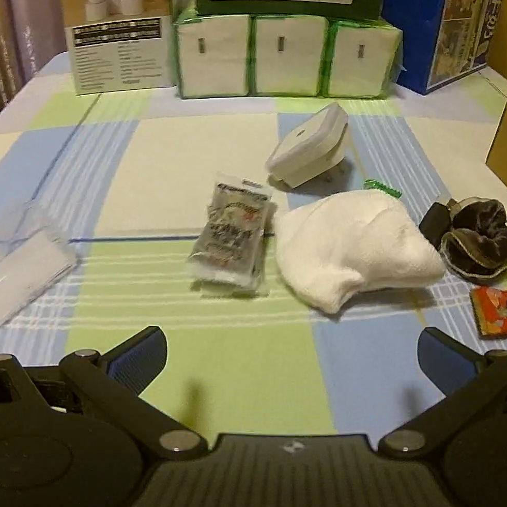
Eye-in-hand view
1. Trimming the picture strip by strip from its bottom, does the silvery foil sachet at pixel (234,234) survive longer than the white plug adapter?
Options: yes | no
no
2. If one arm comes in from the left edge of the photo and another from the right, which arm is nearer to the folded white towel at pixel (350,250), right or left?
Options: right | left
right
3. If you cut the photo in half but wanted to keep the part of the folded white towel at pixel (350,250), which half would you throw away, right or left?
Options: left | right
left
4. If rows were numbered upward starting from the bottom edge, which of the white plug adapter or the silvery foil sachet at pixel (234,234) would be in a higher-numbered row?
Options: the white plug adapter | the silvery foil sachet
the white plug adapter
